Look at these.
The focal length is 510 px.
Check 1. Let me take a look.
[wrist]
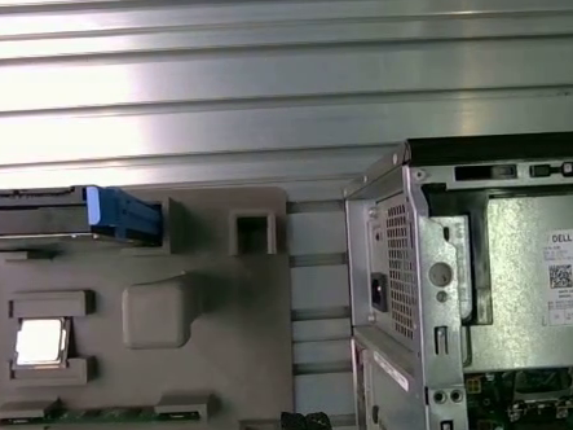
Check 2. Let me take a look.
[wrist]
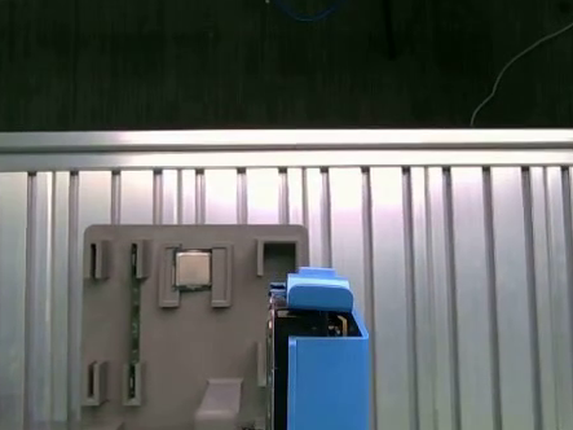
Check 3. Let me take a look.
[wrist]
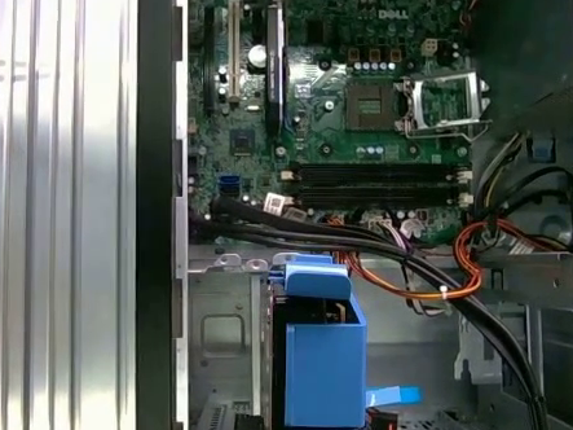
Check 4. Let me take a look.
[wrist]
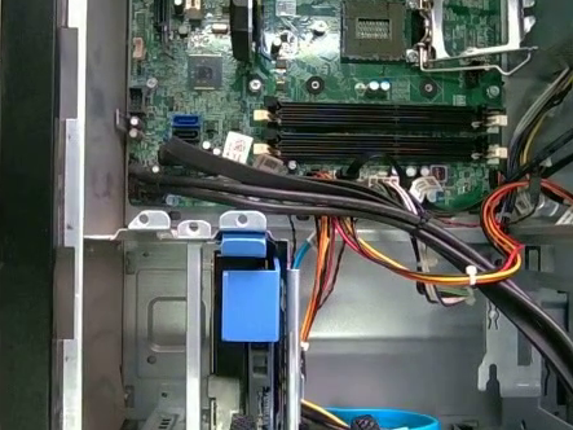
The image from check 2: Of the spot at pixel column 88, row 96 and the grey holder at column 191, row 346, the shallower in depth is the grey holder at column 191, row 346.
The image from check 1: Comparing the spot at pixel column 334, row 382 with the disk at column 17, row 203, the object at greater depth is the spot at pixel column 334, row 382.
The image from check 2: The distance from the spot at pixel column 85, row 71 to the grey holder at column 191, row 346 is 1057 mm.
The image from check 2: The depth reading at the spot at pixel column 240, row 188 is 490 mm.
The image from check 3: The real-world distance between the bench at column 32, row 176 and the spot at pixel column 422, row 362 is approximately 377 mm.
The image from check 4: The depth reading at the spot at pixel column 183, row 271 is 339 mm.
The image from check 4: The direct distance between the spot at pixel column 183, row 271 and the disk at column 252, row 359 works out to 159 mm.
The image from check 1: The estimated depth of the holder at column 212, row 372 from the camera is 365 mm.
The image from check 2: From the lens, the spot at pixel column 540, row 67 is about 1382 mm away.
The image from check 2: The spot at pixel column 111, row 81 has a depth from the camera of 1300 mm.
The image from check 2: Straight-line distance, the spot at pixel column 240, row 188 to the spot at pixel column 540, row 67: 1205 mm.
